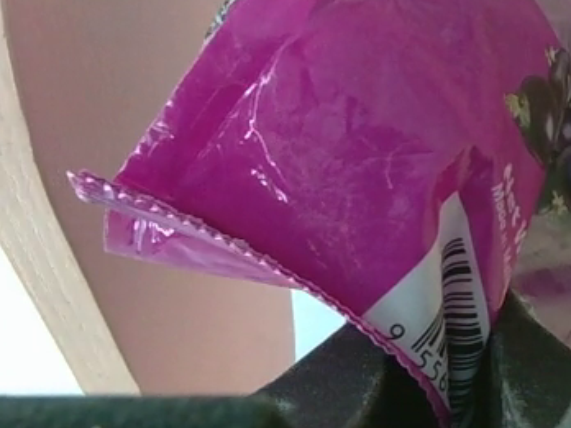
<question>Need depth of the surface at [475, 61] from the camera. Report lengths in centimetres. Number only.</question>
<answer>10.5</answer>
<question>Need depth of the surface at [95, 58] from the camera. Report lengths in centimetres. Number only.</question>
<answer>17.8</answer>
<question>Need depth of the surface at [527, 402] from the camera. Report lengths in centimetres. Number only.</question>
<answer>7.3</answer>
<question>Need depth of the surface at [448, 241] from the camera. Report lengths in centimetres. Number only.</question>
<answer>9.7</answer>
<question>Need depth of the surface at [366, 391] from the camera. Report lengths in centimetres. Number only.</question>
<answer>8.1</answer>
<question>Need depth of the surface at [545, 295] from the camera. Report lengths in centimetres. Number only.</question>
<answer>15.3</answer>
